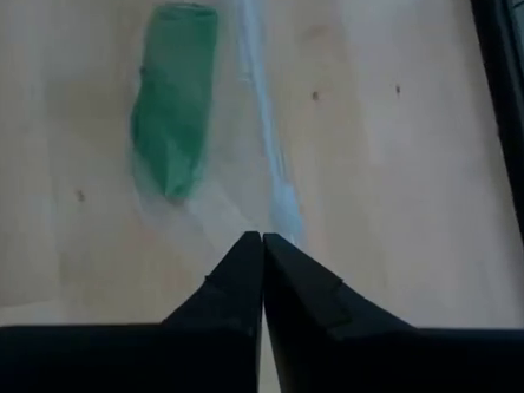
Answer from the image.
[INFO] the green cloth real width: 4.7 cm.
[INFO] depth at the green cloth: 25.0 cm.
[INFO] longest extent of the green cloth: 13.1 cm.
